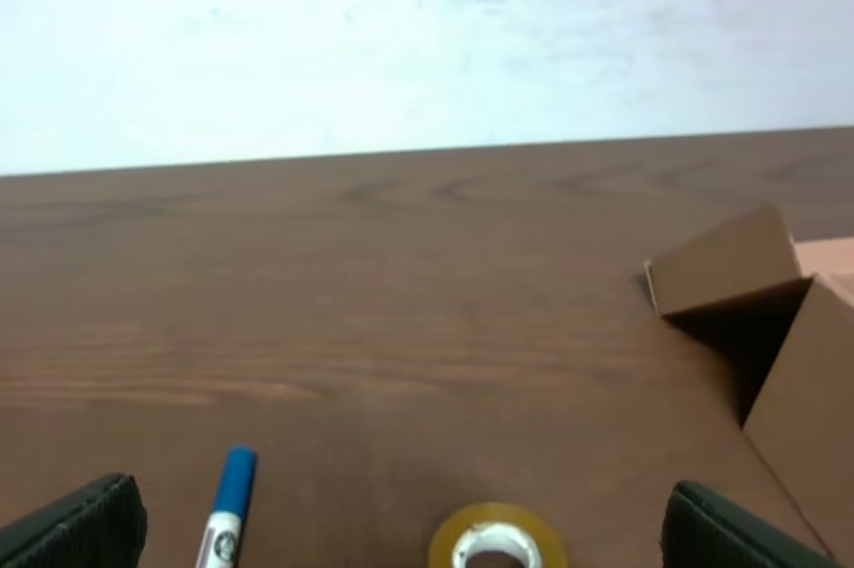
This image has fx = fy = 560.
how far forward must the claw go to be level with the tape 10.3 centimetres
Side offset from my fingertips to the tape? 4.0 centimetres to the right
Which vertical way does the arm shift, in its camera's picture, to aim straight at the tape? down
